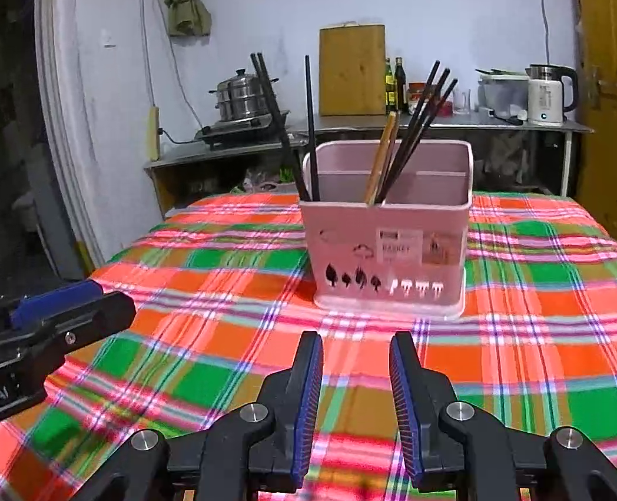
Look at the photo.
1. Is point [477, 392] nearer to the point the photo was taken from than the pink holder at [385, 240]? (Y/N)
Y.
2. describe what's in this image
A robot gripper with black fingers faces a pink basket of chopsticks on a colorful plaid tablecloth, with a counter behind holding a steamer pot, a board, bottles and a kettle.
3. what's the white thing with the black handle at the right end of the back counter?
It looks like an electric kettle.
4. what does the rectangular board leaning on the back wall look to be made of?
It looks like it's made of wood.
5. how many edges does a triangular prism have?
A triangular prism has nine edges.
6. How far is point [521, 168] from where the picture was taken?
1402 millimeters.
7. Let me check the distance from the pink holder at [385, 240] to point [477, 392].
140 millimeters.
